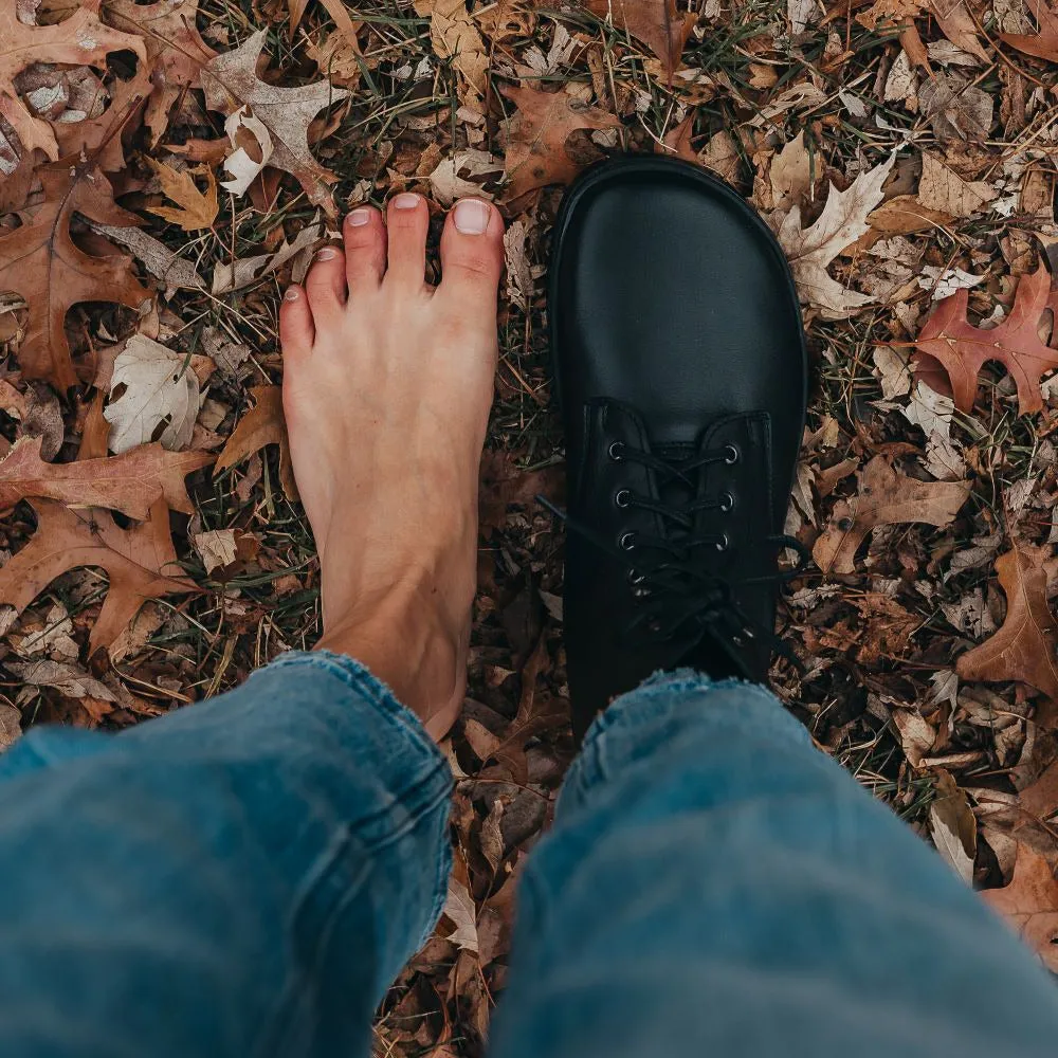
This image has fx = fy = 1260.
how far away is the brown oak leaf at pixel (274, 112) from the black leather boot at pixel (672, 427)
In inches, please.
Approx. 8.9 in.
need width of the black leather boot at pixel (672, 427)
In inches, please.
Approx. 4.3 in.
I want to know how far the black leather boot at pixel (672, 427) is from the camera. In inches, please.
Approx. 23.1 in.
